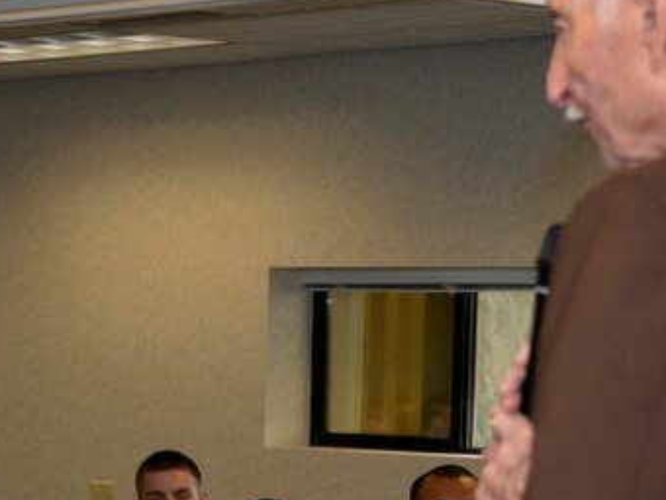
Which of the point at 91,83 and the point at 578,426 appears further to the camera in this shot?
the point at 91,83

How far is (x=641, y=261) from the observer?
4.32 feet

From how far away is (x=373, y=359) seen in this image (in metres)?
8.77

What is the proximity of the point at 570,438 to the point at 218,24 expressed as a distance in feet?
21.2

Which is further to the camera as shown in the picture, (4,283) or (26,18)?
(4,283)

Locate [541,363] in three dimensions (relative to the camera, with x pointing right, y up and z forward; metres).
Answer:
(0.13, -0.07, 1.35)

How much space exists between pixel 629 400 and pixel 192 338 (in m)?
7.76

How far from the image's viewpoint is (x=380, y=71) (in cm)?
847

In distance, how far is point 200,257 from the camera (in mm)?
9031

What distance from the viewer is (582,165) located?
7824mm

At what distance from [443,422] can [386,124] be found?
46.4 inches

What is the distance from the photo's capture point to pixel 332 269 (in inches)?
343

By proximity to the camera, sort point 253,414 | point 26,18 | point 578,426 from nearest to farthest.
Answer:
point 578,426 → point 26,18 → point 253,414

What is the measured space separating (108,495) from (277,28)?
244cm

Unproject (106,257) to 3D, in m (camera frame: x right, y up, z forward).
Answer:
(-0.97, -0.03, 9.36)

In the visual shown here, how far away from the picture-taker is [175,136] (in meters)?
9.13

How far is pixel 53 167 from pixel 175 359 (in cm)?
111

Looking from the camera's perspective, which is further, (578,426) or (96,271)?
(96,271)

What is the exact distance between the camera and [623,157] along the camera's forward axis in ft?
4.87

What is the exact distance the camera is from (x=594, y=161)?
7.70 m

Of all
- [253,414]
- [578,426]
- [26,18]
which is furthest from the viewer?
[253,414]

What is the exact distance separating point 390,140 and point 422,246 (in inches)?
16.9

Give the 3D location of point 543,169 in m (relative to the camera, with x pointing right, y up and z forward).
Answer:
(0.75, 0.29, 7.93)
